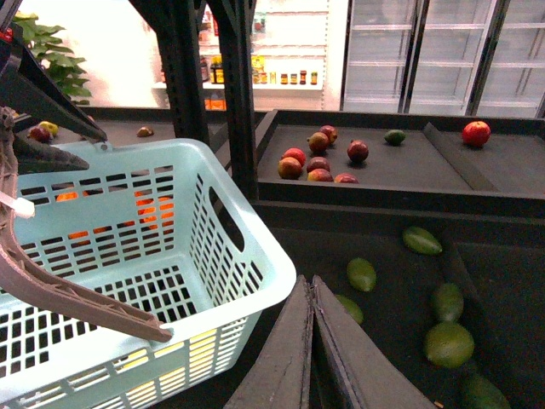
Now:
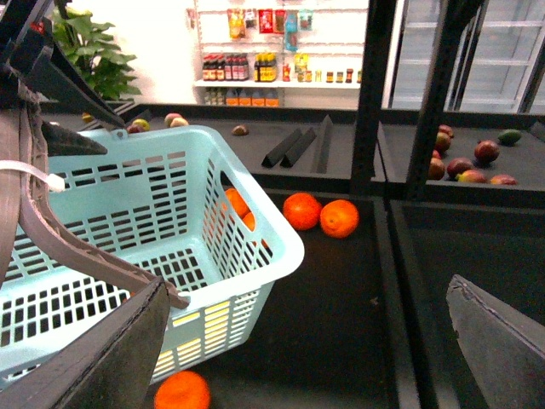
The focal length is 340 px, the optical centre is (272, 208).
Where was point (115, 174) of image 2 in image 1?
[98, 188]
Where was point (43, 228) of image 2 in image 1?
[4, 263]
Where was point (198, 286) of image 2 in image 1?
[184, 306]
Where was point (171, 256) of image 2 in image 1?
[156, 273]
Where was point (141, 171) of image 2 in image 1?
[126, 185]
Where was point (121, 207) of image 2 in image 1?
[104, 222]
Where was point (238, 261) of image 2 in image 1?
[226, 281]
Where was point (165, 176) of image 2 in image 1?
[152, 191]
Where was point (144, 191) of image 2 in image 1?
[129, 205]
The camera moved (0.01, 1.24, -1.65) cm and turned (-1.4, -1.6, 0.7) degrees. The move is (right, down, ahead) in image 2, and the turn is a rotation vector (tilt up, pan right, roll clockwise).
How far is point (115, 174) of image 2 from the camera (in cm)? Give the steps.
Match in image 1: (98, 188)
Lens distortion: small
Corrected for the turn = (98, 188) rotated by (1.4, 1.6, -0.7) degrees = (109, 182)
Parallax in y = 182 - 174 = 8 px, too small to triangulate
Estimated depth ≈ 44.8 cm
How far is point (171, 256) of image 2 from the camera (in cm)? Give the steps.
Match in image 1: (156, 273)
Lens distortion: small
Corrected for the turn = (156, 273) rotated by (1.4, 1.6, -0.7) degrees = (168, 265)
Parallax in y = 265 - 256 = 9 px, too small to triangulate
Estimated depth ≈ 53.5 cm
